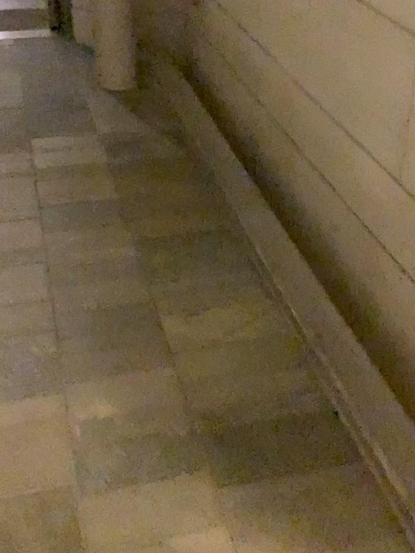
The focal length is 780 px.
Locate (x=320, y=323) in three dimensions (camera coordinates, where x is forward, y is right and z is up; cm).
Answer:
(223, 32, -13)

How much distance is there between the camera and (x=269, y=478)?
185 centimetres

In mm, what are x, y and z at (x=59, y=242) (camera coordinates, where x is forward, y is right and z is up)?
(2693, -509, 118)

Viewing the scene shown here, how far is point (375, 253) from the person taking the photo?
7.71 ft

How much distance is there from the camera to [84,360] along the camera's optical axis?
2.19 m

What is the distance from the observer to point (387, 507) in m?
1.77

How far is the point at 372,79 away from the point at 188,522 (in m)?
1.28

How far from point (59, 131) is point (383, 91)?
1776mm

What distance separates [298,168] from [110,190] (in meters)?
0.73

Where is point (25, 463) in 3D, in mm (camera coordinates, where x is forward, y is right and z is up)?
(1877, -425, -436)

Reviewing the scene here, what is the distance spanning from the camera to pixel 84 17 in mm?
4321

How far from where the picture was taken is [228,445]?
1.93m

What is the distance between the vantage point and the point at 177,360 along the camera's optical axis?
86.3 inches

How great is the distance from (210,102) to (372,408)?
2359 millimetres

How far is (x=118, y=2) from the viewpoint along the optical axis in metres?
3.73

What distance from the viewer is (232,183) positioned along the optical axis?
9.71ft

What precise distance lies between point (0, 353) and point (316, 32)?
4.62 feet
